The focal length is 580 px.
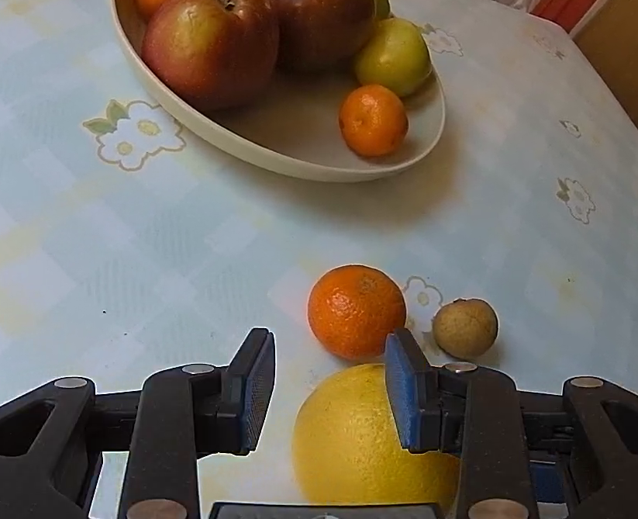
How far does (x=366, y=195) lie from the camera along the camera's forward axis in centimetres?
29.0

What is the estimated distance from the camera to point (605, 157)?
0.460 metres

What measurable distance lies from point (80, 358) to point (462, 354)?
157 mm

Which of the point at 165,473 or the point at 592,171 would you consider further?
the point at 592,171

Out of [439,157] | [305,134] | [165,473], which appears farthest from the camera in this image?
[439,157]

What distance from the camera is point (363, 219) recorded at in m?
0.280

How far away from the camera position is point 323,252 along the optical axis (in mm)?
257

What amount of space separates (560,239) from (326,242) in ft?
0.585

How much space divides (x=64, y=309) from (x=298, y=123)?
0.153 m

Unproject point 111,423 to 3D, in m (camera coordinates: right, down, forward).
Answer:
(-0.035, 0.028, 0.092)

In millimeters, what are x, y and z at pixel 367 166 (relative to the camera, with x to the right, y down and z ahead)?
(25, -47, 293)

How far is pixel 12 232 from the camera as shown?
7.53 inches

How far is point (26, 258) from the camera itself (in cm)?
19.0

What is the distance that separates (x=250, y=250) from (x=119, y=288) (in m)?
0.059

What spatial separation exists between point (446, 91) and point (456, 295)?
0.561 feet

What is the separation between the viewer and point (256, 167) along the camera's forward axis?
0.868ft

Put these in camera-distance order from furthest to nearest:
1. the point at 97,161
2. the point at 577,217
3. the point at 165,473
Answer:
the point at 577,217, the point at 97,161, the point at 165,473

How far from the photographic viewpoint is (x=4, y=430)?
0.079 metres

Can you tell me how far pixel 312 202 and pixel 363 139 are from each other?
0.137 ft

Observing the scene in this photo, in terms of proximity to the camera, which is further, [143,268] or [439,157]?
[439,157]

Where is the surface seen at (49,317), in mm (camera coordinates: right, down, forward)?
(-92, 21, 184)

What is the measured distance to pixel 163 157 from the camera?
9.53 inches

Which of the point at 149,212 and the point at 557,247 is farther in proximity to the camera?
the point at 557,247
